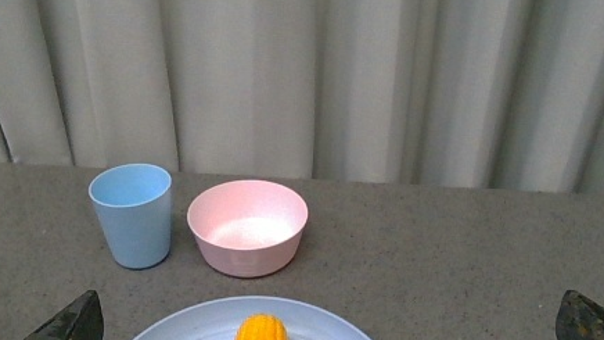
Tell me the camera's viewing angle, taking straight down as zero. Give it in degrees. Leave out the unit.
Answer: 61
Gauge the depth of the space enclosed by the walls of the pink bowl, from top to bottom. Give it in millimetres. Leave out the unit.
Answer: 42
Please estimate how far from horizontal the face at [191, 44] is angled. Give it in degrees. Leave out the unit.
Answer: 86
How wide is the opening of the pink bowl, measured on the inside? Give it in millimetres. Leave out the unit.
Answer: 118
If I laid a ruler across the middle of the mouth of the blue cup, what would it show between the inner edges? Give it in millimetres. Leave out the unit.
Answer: 75
